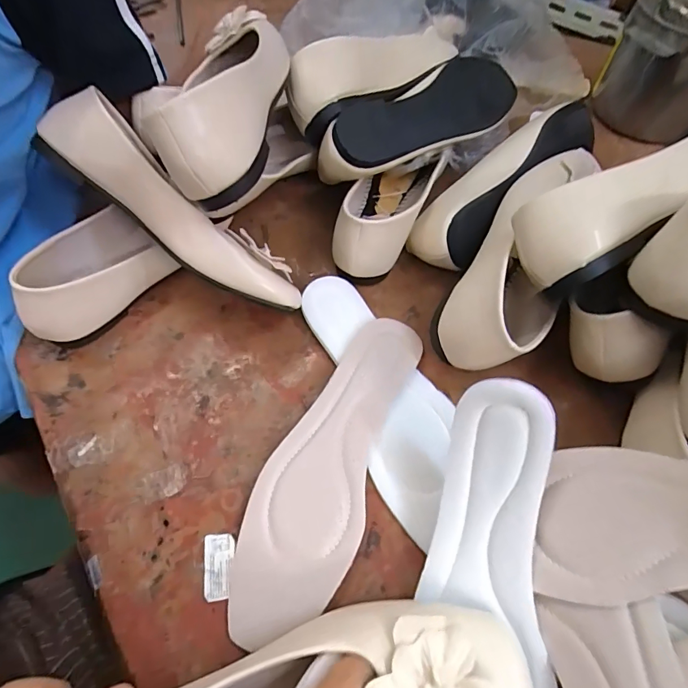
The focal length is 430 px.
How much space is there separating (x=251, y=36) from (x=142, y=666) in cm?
47.5

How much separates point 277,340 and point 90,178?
7.79 inches

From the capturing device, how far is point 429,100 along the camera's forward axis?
424mm

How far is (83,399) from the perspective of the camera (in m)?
0.353

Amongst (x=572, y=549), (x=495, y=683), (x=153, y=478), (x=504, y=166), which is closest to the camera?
(x=495, y=683)

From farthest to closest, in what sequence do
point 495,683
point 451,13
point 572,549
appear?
point 451,13, point 572,549, point 495,683

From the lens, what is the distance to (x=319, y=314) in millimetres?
377

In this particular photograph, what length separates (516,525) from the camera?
25.2 cm

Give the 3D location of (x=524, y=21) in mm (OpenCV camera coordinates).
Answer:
(202, -362, 484)

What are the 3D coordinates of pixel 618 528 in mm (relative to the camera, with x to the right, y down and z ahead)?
(154, 103, 242)

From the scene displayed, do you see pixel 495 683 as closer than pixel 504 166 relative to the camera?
Yes

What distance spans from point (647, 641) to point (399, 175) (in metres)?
0.417

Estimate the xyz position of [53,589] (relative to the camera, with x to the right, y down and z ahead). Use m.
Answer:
(-0.237, 0.200, 0.353)

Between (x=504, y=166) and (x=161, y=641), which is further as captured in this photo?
(x=504, y=166)

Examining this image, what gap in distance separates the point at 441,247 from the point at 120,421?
30.3 cm

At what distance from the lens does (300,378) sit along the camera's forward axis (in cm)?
35.9

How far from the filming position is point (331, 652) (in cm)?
22.9

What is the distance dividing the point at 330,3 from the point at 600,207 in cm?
46.2

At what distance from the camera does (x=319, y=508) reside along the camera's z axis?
29.8 centimetres

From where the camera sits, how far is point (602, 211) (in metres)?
0.288

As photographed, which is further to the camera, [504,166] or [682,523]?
[504,166]

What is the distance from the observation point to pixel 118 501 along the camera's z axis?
31.1cm

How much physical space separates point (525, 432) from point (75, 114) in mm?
404
